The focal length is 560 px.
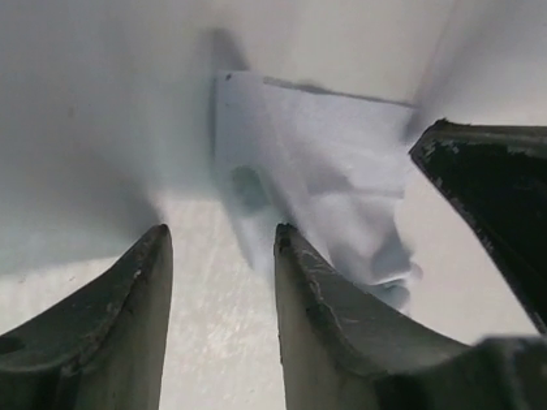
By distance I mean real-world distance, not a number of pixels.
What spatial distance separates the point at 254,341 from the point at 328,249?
0.045m

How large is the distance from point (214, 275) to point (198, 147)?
4.6 centimetres

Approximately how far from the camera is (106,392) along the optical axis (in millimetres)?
65

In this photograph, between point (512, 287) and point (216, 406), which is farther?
point (216, 406)

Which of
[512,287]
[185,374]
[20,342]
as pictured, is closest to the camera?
[20,342]

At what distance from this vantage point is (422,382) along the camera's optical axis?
44mm

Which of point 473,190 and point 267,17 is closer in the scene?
point 267,17

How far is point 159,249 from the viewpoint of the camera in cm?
12.6

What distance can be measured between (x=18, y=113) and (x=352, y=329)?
80mm

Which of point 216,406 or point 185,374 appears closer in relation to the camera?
point 185,374

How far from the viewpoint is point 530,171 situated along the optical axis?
0.488 ft

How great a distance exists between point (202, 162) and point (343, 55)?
0.047 metres

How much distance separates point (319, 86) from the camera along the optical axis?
0.495ft

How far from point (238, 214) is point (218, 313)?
0.126ft

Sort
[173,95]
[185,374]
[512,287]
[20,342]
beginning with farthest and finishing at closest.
[185,374] → [512,287] → [173,95] → [20,342]

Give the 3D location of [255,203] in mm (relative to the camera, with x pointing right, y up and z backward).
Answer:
(-5, 1, -162)

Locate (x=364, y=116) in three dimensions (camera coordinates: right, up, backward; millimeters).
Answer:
(26, 26, -166)

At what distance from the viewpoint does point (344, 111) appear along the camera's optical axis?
6.33 inches

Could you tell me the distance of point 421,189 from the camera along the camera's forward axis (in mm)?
202

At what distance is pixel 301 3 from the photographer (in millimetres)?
133

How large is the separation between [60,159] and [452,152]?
10.8cm

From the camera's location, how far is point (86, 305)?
9.0cm

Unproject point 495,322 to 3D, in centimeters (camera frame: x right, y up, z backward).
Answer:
(11.3, -6.0, -30.3)
